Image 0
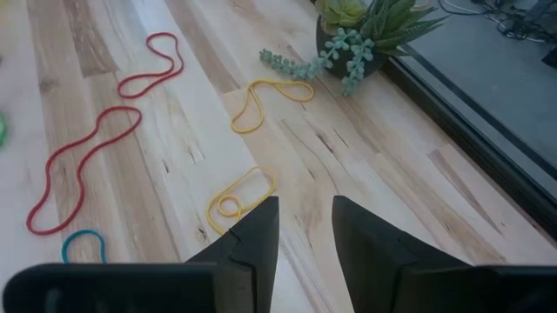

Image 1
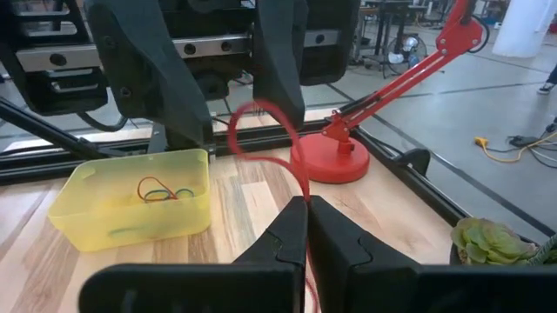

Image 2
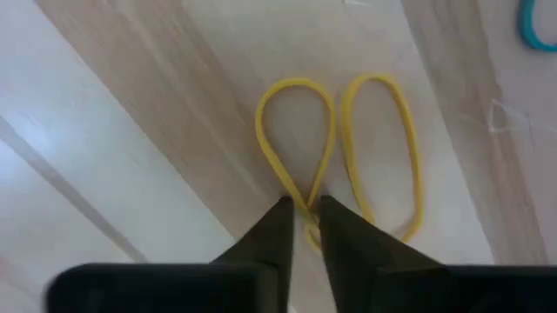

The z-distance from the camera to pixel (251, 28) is 7.6cm.
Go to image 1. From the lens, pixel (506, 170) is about 207.7cm away.
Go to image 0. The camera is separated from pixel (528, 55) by 204.0cm.
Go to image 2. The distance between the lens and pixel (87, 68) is 7.8cm.
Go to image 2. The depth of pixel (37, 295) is 11.2cm.
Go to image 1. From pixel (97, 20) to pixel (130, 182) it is 37.5cm.
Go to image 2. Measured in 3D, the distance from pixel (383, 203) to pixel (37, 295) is 13.9cm.
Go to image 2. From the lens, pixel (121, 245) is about 10.4cm away.
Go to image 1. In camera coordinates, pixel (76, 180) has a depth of 38.7cm.
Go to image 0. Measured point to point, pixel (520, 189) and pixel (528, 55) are 246.4cm apart.
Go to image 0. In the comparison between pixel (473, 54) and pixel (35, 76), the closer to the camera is pixel (35, 76).
